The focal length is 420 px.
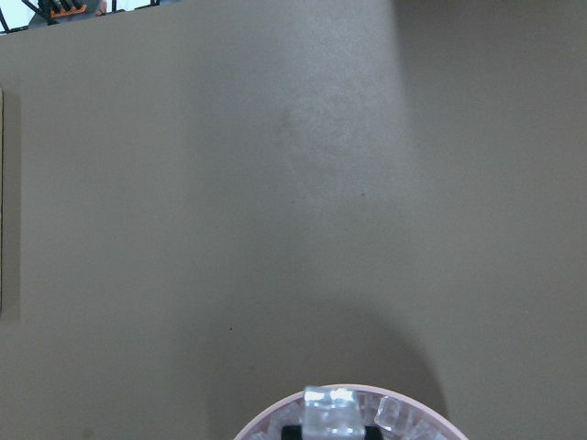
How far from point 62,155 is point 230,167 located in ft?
0.58

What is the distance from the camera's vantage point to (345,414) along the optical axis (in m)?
0.15

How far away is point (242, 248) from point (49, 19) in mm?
417

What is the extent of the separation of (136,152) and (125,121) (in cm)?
3.7

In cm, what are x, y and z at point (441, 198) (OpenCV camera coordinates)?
(13.4, -1.8, 38.7)

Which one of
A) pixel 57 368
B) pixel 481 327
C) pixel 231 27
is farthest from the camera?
pixel 231 27

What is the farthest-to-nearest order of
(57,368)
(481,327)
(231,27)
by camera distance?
(231,27), (57,368), (481,327)

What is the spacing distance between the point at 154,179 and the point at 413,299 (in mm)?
271

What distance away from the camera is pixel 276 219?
40.1cm

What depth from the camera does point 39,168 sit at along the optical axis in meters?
0.44

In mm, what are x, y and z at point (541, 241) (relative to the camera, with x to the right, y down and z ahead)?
(217, 20, 372)

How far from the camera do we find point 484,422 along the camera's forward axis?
0.35m

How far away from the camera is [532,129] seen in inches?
15.32

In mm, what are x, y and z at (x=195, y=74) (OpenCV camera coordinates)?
(-101, -148, 435)

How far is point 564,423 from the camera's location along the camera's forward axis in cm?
34.6

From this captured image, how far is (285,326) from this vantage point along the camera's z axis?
38.3cm

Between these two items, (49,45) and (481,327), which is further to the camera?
(49,45)

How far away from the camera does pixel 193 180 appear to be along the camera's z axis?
41.6 cm

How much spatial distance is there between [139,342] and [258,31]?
0.33 m

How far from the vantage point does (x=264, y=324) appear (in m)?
0.39

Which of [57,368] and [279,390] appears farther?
[57,368]

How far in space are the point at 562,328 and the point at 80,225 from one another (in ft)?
1.48

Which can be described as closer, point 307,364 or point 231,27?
point 307,364
